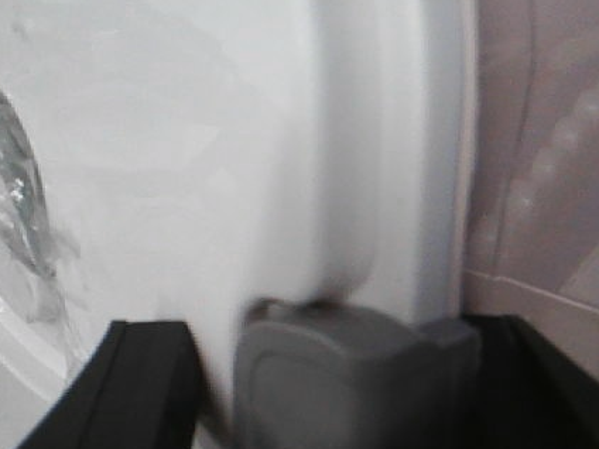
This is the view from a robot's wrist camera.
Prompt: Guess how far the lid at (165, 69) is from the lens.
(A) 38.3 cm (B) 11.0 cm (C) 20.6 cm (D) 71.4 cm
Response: B

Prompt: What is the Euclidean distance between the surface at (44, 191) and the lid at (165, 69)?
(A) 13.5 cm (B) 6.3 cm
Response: B

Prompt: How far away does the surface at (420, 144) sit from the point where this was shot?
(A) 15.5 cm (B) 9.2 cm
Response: B

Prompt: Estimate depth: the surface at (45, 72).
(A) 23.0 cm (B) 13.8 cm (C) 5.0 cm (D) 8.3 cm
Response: B

